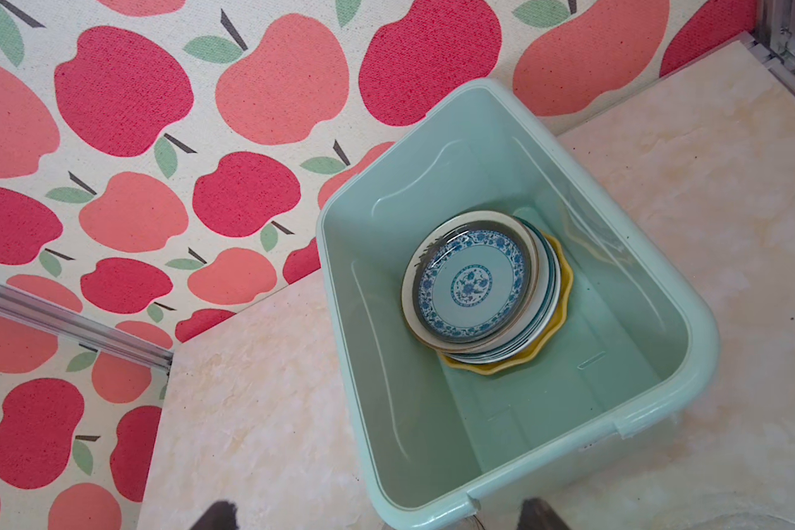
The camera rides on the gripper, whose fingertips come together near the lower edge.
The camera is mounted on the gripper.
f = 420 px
Operator: How far are you from the yellow plate @ column 485, row 368? Measure from the fingertips. A rough figure will do.
Robot: roughly 42 centimetres
